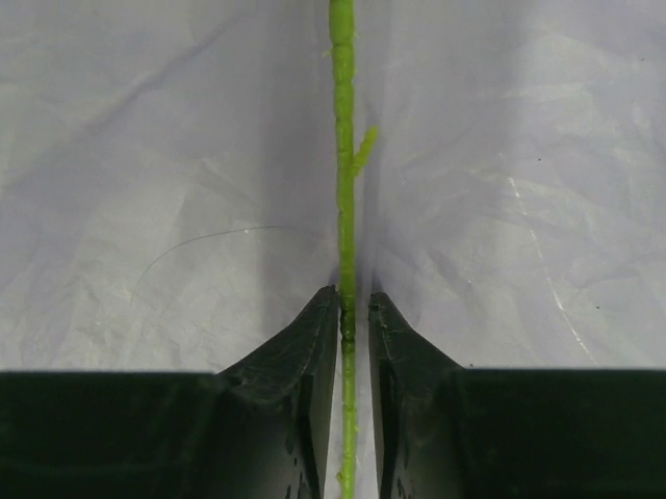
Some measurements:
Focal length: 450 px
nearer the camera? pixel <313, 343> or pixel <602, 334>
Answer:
Pixel <313, 343>, it seems.
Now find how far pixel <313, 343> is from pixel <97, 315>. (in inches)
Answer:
Approximately 3.6in.
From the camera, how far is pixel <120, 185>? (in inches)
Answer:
Somewhere near 5.5in.
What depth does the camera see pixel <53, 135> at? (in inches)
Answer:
Somewhere near 5.4in.
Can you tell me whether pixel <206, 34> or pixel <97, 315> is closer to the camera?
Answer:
The closer one is pixel <206, 34>.
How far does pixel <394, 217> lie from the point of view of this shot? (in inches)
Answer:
Its depth is about 5.5in.
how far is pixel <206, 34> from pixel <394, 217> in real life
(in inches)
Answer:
Just about 3.0in.
